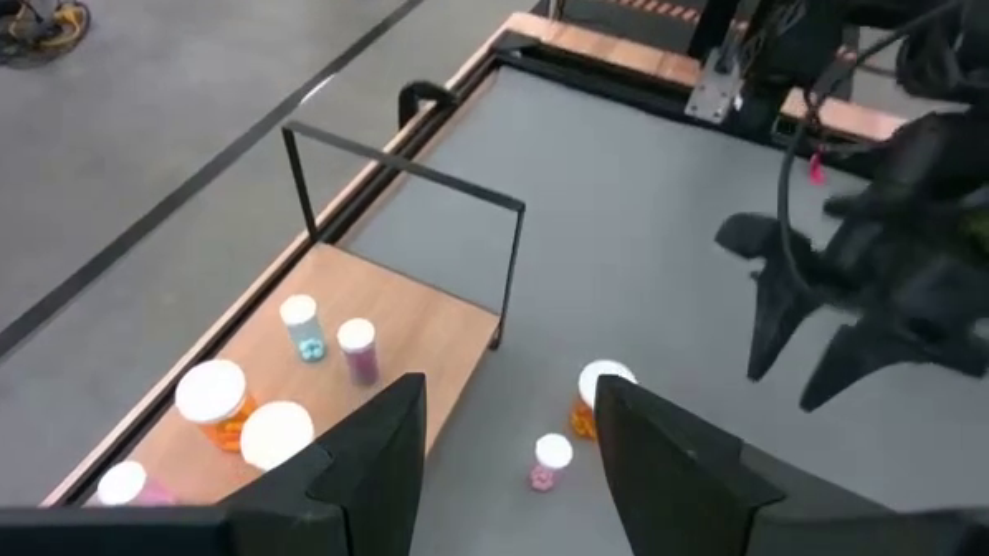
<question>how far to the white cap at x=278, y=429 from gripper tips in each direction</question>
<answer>13.1 cm to the left, 13.9 cm down, 20.0 cm forward</answer>
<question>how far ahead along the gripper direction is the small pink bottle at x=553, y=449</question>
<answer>24.4 cm</answer>
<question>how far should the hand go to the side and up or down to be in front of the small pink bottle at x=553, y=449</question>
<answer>5.5 cm to the right, 18.4 cm down</answer>
